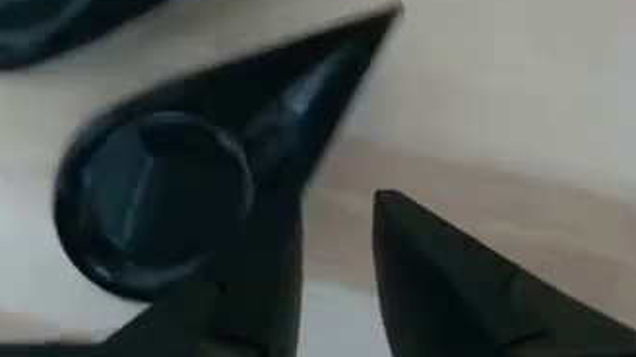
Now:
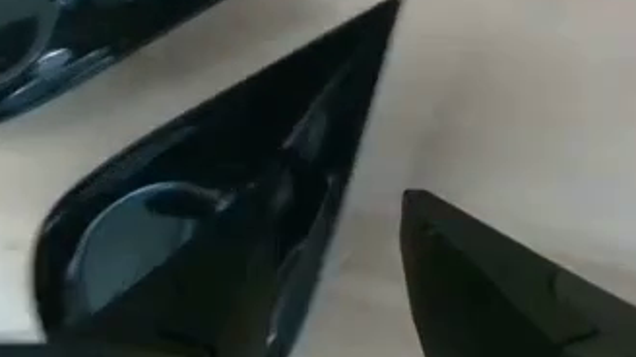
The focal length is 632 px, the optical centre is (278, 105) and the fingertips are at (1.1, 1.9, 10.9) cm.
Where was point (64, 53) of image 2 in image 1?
[95, 8]
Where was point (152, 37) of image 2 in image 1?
out of view
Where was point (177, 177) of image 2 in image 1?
[186, 111]
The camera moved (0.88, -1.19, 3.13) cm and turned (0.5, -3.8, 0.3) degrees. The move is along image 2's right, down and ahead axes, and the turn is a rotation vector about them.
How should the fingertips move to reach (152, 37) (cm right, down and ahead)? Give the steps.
Match in image 1: out of view, so can't triangulate
Estimated depth ≈ 11.2 cm
Right of the camera = (x - centre x) × depth / focal length = (152 - 278) × 11.2 / 632 = -2.2 cm
Down from the camera = (y - centre y) × depth / focal length = (37 - 105) × 11.2 / 632 = -1.2 cm
From the fingertips = (right, down, depth) - fingertips = (-2.2, -1.2, 11.2) - (1.1, 1.9, 10.9) = (-3.3, -3.1, 0.3) cm
Would closing now pinch that exact spot? no
